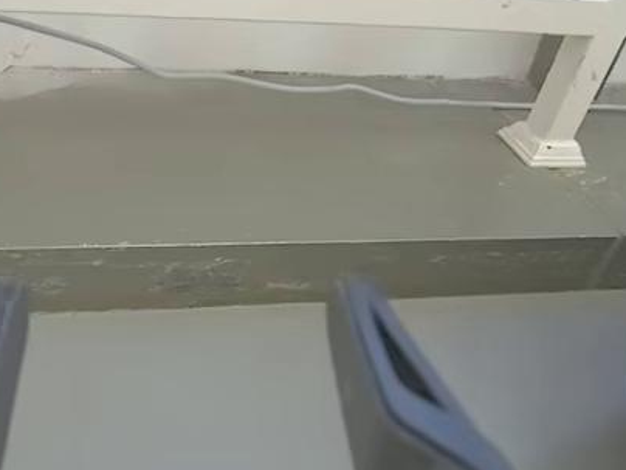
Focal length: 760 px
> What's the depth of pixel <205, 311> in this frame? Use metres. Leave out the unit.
0.696
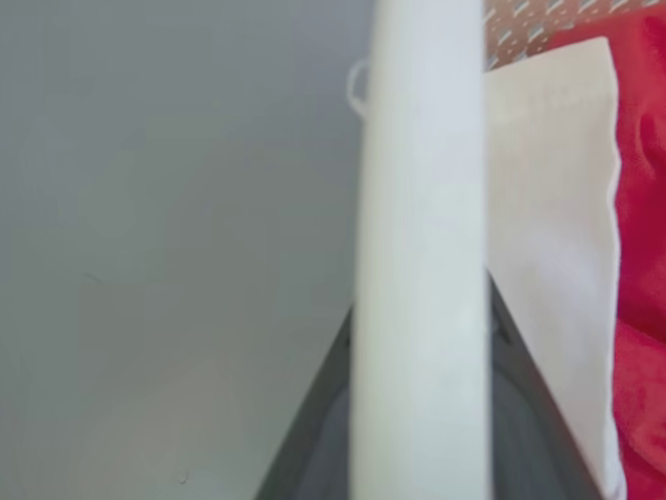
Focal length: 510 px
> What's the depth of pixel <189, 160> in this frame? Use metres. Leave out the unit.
0.197
